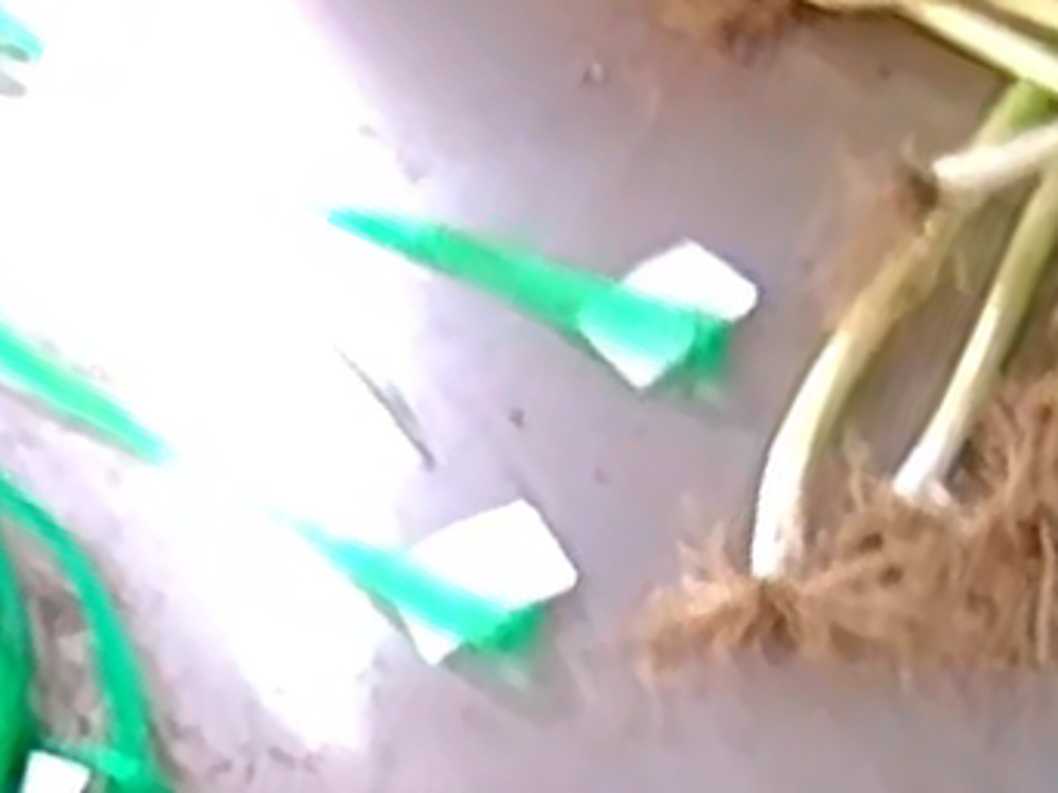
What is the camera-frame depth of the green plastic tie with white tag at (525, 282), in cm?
85.6
